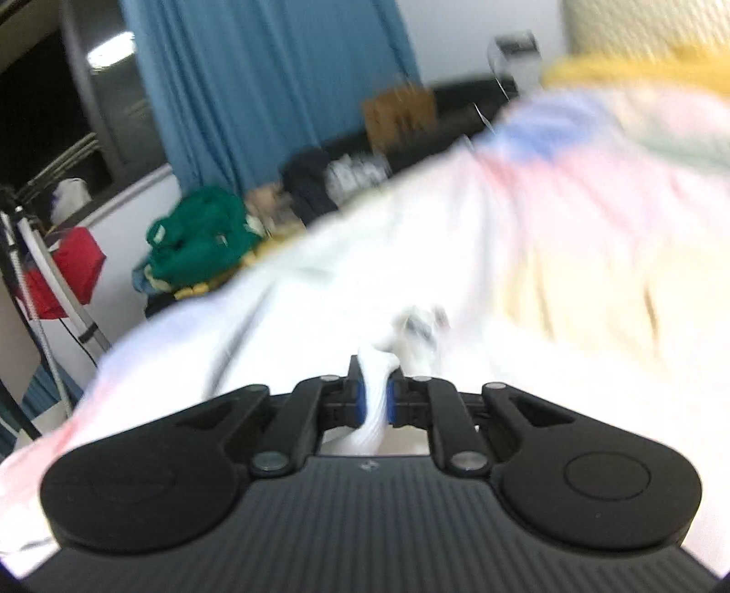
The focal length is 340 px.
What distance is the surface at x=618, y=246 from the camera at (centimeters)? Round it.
The surface at x=618, y=246 sits about 27 cm away.
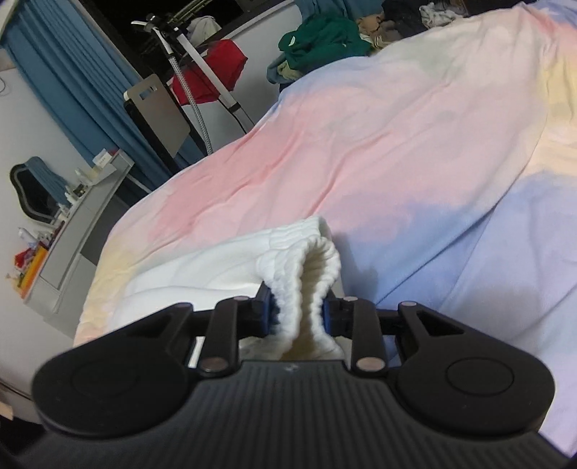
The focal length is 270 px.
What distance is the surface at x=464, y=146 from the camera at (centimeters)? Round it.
The surface at x=464, y=146 sits about 23 cm away.
